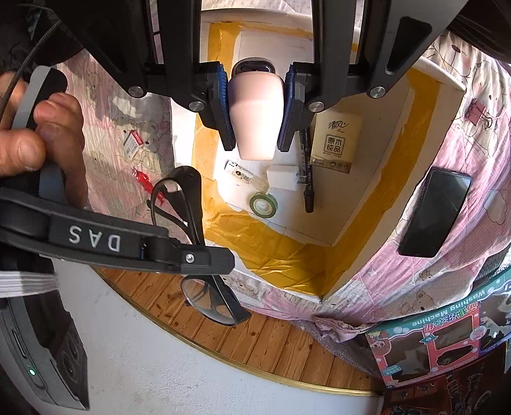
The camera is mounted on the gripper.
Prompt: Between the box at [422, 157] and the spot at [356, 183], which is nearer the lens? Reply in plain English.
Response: The box at [422, 157] sits closer.

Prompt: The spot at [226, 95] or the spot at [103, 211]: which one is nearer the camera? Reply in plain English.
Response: The spot at [226, 95] is in front.

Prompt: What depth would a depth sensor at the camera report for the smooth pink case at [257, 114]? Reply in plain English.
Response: 0.076 m.

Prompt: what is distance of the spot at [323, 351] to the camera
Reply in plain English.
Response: The spot at [323, 351] sits about 0.532 m away.

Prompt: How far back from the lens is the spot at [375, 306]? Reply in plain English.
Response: I'd say 0.417 m.

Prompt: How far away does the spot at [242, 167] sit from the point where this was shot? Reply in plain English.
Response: The camera is 0.323 m from the spot at [242, 167].

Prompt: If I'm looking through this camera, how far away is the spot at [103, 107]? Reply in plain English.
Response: The depth is 0.363 m.

